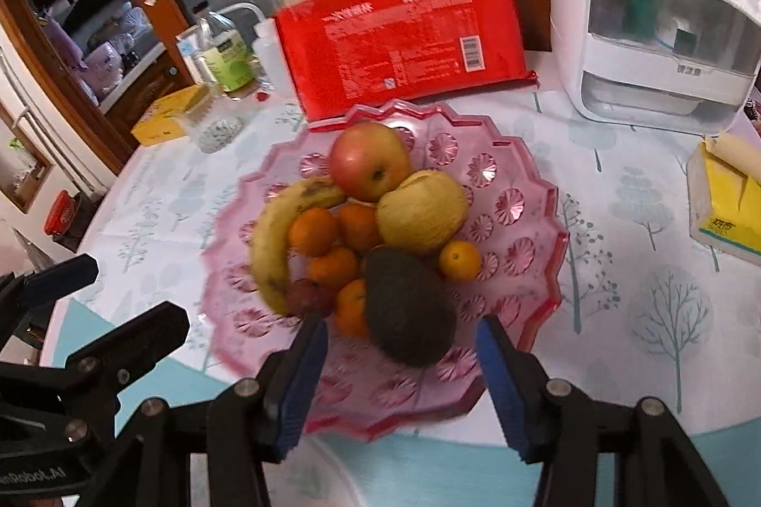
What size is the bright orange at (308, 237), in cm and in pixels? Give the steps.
True span ≈ 4.0 cm
Opposite edges: (298, 252), (328, 211)
Span in the image = sqrt((328 - 298)^2 + (252 - 211)^2) = 51 px
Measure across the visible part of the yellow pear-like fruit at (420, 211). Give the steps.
True span ≈ 5.4 cm
Opposite edges: (400, 184), (444, 244)
Span in the image = sqrt((444 - 400)^2 + (244 - 184)^2) = 74 px
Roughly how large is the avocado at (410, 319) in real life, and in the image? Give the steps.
True span ≈ 6.9 cm
Opposite edges: (408, 254), (412, 367)
Span in the image = sqrt((412 - 408)^2 + (367 - 254)^2) = 113 px
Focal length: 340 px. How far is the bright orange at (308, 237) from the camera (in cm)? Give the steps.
Distance from the camera = focal length * true span / span in the image = 340 * 4.0 / 51 = 26.7 cm
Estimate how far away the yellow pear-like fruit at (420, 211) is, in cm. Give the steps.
Distance from the camera = focal length * true span / span in the image = 340 * 5.4 / 74 = 24.8 cm
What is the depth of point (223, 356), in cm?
19.8
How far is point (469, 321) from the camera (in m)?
0.224
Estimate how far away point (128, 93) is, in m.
1.011
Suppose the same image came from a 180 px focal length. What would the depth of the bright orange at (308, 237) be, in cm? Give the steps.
Distance from the camera = focal length * true span / span in the image = 180 * 4.0 / 51 = 14.1 cm
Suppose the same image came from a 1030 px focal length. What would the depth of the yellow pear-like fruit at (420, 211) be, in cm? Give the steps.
Distance from the camera = focal length * true span / span in the image = 1030 * 5.4 / 74 = 75.2 cm
